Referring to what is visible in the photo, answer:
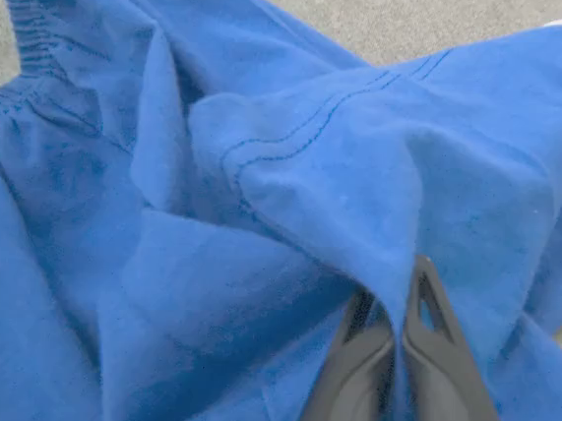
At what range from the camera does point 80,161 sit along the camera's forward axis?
0.163 meters

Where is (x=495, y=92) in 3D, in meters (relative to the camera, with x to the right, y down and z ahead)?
(0.064, -0.036, 0.137)

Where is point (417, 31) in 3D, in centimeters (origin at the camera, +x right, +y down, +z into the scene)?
(6.0, -8.0, 21.0)

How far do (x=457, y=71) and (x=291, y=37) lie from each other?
58 mm

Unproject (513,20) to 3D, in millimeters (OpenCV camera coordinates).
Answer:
(111, -94, 219)

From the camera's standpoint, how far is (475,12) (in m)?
0.219

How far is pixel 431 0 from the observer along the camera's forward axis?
223mm

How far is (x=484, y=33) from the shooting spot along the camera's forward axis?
21.1 centimetres

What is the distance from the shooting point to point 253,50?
0.158 metres

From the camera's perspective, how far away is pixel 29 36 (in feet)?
0.559

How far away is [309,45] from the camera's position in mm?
170

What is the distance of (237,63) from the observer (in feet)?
0.512

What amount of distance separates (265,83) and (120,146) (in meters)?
0.048

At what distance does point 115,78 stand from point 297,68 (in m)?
0.054

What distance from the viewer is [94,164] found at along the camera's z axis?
0.164 metres
